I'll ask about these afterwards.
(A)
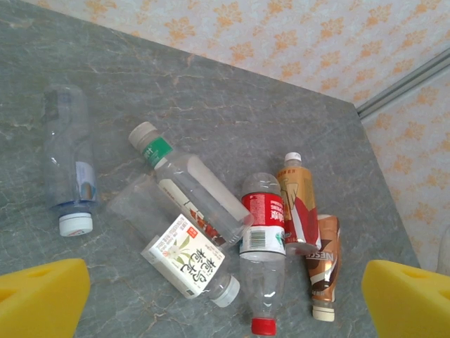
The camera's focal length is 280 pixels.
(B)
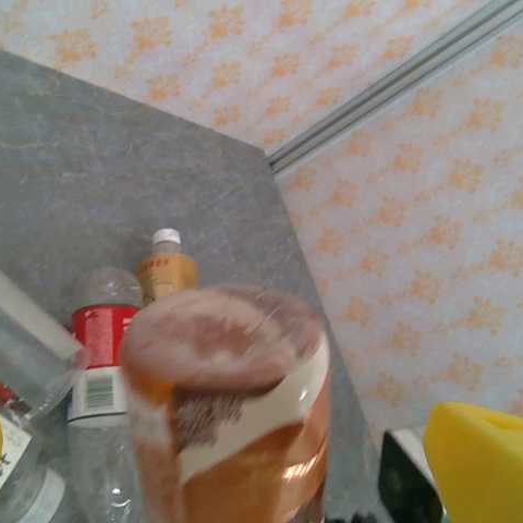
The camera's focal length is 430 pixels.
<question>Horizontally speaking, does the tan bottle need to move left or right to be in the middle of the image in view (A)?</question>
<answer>left</answer>
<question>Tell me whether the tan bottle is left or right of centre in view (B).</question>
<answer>left</answer>
